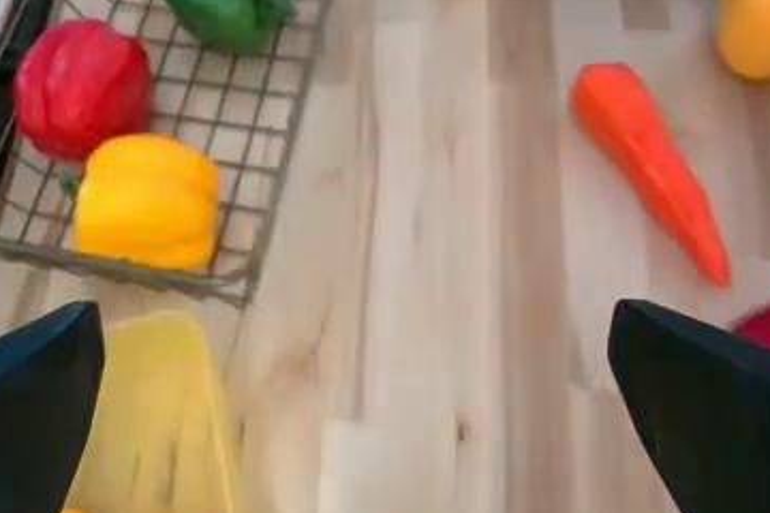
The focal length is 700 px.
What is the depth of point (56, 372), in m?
0.090
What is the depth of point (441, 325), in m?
0.392
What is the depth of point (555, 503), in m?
0.351
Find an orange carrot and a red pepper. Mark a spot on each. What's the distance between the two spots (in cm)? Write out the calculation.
Orange carrot: pixel (612, 99), depth ≈ 39.9 cm
Red pepper: pixel (84, 78), depth ≈ 40.0 cm
Offset in the image plane ≈ 30.6 cm
Depth offset = 40.0 − 39.9 = 0.1 cm
Straight-line distance = √(offset in the image plane² + depth offset²) = √(30.6² + 0.1²) = 30.6 cm
